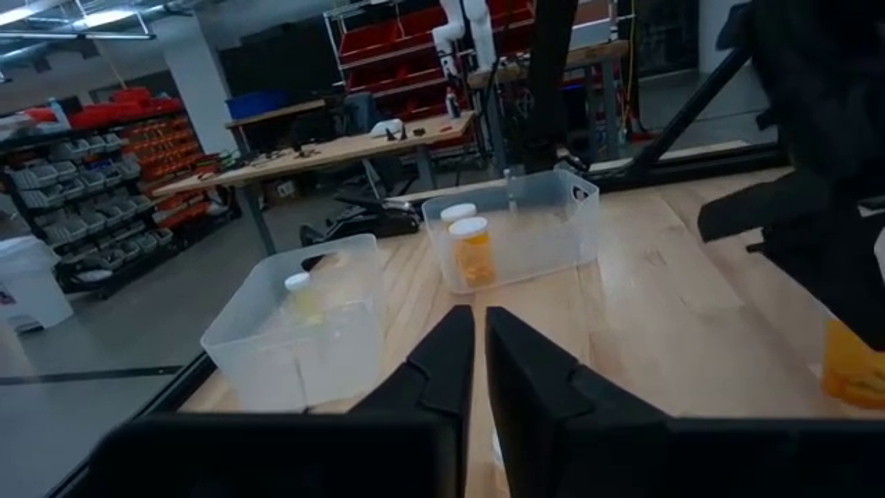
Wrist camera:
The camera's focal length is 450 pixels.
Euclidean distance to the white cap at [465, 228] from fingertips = 40 cm.
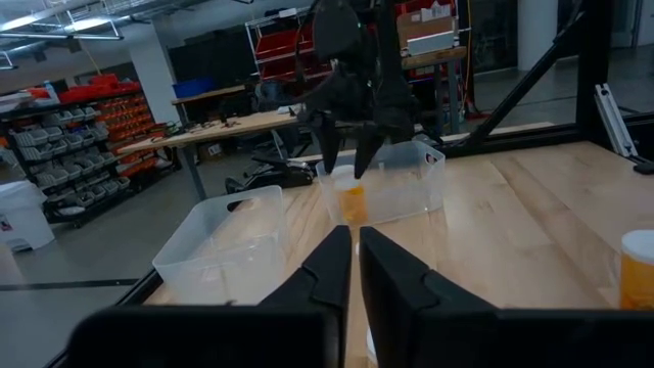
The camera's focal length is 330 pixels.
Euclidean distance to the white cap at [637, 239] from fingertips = 31 cm.
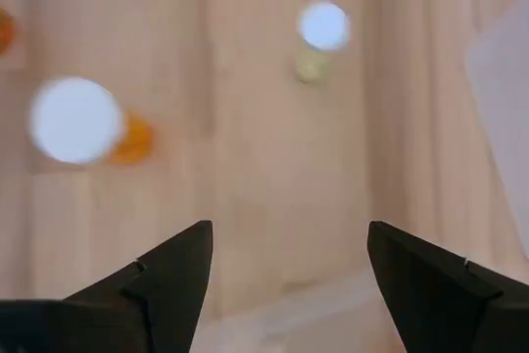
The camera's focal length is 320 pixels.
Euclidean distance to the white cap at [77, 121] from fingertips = 13 cm.
